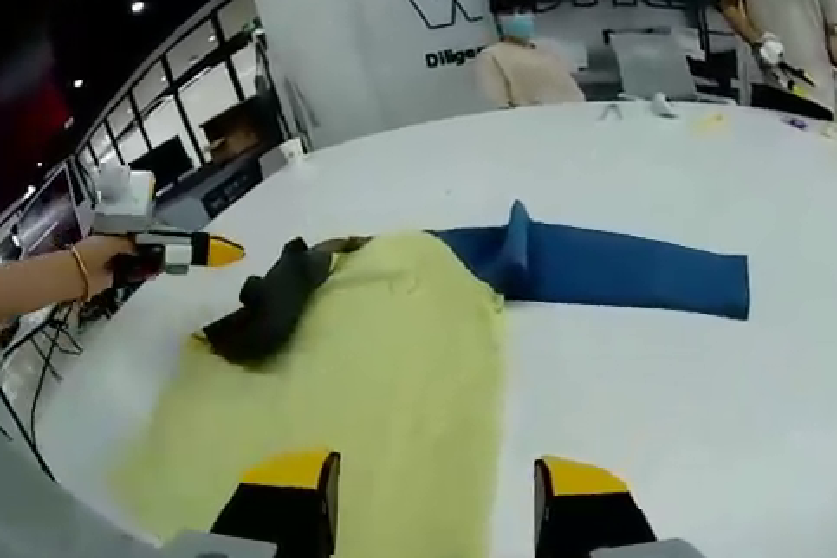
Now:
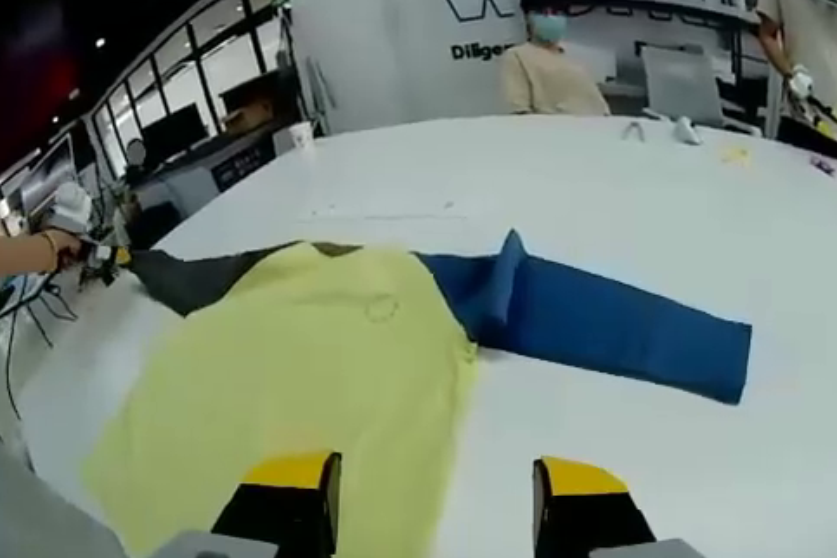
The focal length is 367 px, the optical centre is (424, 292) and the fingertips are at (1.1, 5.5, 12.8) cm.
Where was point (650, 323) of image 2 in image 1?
[656, 263]
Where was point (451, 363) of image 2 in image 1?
[482, 315]
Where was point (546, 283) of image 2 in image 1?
[555, 241]
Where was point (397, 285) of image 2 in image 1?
[416, 261]
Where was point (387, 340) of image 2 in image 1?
[414, 309]
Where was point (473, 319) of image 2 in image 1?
[496, 277]
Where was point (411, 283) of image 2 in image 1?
[430, 257]
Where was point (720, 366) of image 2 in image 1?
[725, 291]
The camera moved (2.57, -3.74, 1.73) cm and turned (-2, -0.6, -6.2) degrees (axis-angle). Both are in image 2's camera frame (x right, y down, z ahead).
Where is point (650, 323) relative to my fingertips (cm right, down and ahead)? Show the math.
In image 1: (656, 263)
Lens distortion: too large to triangulate
Depth ≈ 25.6 cm
Right of the camera ≈ 18.3 cm
Down from the camera ≈ 2.5 cm
Offset = (right, down, depth) − fingertips = (18.3, 2.5, 25.6) − (1.1, 5.5, 12.8) = (17.2, -3.0, 12.8) cm
Would the fingertips close on that exact spot? no
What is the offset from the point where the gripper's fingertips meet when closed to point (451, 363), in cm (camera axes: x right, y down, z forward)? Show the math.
In image 1: (482, 315)
Lens distortion: small
Without the rotation = (482, 315) rotated by (2, 0.6, 6.2) degrees = (484, 309)
Disparity in y = 309 − 363 = -54 px
Pixels from centre = 309 − 292 = 17 px
Depth = (focal length × move down − pixels from centre × move ahead) ÷ disparity = (367 × (-3.74) − 17 × 1.73) ÷ (-54) = (-1372.58 − 29.41) ÷ (-54) = -1401.99 ÷ (-54) = 26.0 cm
Right of the camera = (x − centre x) × depth ÷ focal length = (451 − 424) × 26.0 ÷ 367 = 1.9 cm
Down from the camera = (y − centre y) × depth ÷ focal length = (363 − 292) × 26.0 ÷ 367 = 5.0 cm
Offset = (right, down, depth) − fingertips = (1.9, 5.0, 26.0) − (1.1, 5.5, 12.8) = (0.8, -0.5, 13.2) cm
Would the fingertips close on that exact spot? no
